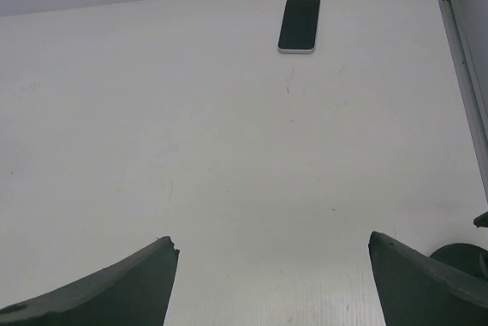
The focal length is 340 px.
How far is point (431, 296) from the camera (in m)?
0.089
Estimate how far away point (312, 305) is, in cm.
45.3
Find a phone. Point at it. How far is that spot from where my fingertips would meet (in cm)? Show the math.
Where the fingertips would meet: at (271, 238), depth ≈ 14.9 cm
Phone: at (300, 25), depth ≈ 63.8 cm
Ahead = object depth - fingertip depth = 63.8 - 14.9 = 48.9 cm
Right of the fingertips ≈ 5.0 cm
Down from the fingertips ≈ -35.1 cm
Total distance = √(ahead² + right² + down²) = √(48.9² + 5.0² + (-35.1)²) = 60.4 cm
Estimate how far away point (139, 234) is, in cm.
52.5
